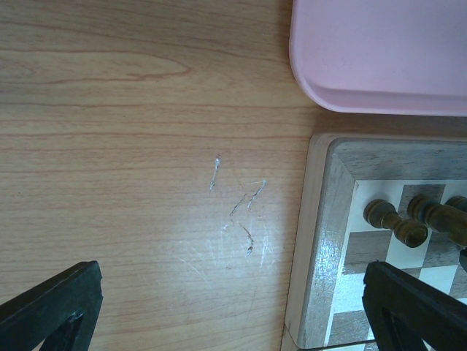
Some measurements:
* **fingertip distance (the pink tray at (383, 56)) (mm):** 154
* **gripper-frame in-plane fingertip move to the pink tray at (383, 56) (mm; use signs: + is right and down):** [88, -66]
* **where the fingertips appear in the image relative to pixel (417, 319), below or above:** above
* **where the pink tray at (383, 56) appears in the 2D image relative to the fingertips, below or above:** above
